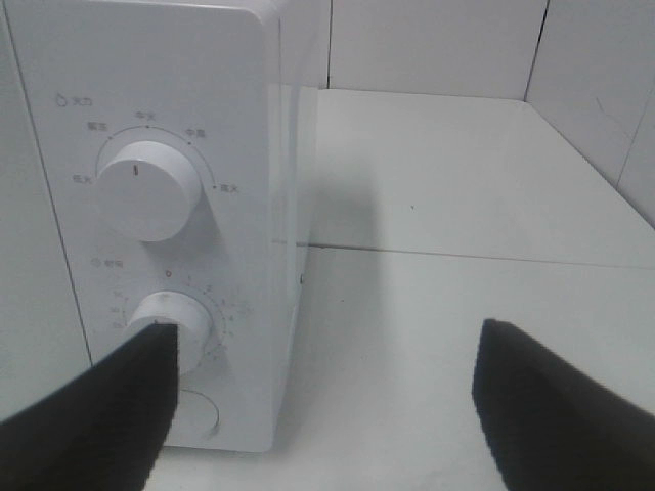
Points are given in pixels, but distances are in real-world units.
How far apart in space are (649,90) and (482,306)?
40.5cm

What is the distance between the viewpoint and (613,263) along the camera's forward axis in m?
0.528

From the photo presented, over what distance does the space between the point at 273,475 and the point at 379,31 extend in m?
0.861

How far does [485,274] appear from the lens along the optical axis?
19.58 inches

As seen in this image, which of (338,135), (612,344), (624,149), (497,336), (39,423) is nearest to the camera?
(39,423)

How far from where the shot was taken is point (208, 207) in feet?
0.722

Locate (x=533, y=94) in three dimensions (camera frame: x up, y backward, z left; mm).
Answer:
(255, -1008, -404)

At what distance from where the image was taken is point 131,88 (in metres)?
0.197

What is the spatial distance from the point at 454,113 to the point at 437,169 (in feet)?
0.968

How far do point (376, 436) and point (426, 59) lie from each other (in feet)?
2.725

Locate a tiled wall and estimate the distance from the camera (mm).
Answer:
(430, 46), 991 mm

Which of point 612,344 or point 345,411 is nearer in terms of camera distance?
point 345,411

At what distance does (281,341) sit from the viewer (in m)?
0.304

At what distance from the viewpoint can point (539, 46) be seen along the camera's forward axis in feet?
3.266

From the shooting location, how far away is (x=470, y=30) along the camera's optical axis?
0.978 meters

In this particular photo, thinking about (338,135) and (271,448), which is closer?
(271,448)

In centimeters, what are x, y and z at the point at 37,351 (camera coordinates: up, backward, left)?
(-6.6, -26.6, 15.0)

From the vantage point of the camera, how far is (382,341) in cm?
40.6
